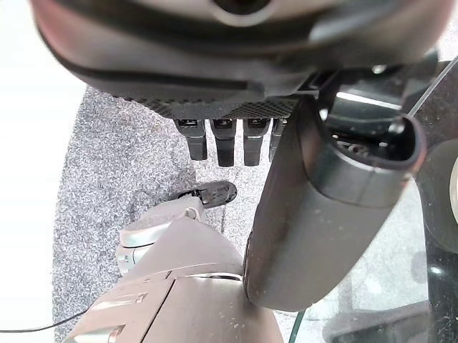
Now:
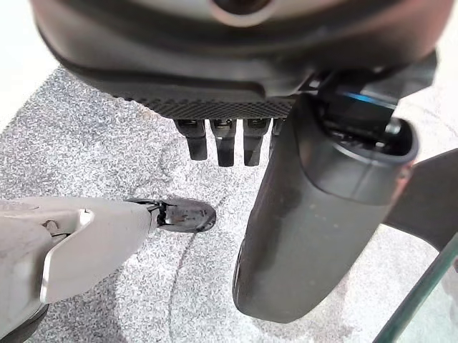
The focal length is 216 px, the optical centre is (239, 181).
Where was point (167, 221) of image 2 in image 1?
[204, 202]
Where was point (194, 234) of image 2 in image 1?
[224, 205]
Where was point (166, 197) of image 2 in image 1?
[195, 186]
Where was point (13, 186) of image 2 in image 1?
[84, 211]
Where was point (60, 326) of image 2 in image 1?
hidden
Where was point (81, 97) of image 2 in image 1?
[103, 128]
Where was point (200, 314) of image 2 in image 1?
hidden
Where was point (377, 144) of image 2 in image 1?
on the gripper
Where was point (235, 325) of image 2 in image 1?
hidden
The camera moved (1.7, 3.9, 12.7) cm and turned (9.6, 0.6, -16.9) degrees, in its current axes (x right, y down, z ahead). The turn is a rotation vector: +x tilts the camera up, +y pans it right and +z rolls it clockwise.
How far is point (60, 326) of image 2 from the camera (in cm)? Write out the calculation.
Same point in image 1: hidden, so can't triangulate
Depth ≈ 41.1 cm
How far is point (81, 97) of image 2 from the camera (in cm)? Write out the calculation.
Same point in image 1: (103, 128)
Lens distortion: small
Without the rotation = (103, 128) rotated by (-9.6, -0.6, 16.9) degrees = (121, 129)
Parallax in x = 121 - 81 = 40 px
Pixels from centre = 121 - 239 = -118 px
Depth = (focal length × move right - pixels from centre × move ahead) / parallax = (216 × 1.7 - (-118) × 12.7) / 40 = (367.2 - (-1498.6)) / 40 = 1865.8 / 40 = 46.6 cm
